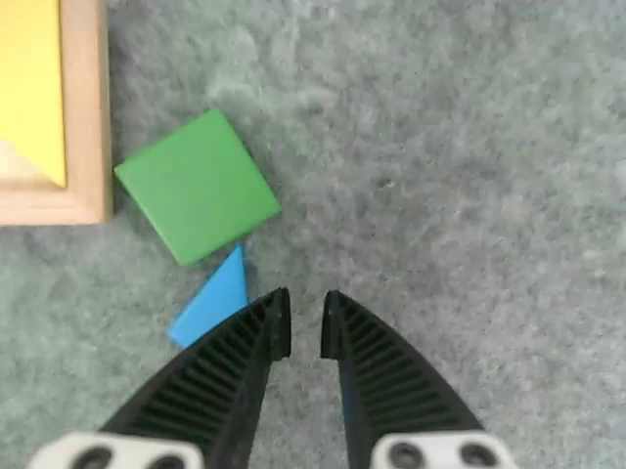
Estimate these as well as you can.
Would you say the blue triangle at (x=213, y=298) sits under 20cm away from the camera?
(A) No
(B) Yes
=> (B)
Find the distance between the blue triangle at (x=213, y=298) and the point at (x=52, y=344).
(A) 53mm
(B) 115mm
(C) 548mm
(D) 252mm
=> (A)
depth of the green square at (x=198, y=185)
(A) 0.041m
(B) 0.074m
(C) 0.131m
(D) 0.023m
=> (C)
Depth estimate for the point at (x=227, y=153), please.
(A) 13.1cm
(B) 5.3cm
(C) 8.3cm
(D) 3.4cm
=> (A)
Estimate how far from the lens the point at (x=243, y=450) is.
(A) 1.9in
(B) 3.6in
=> (B)
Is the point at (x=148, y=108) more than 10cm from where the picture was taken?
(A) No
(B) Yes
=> (B)
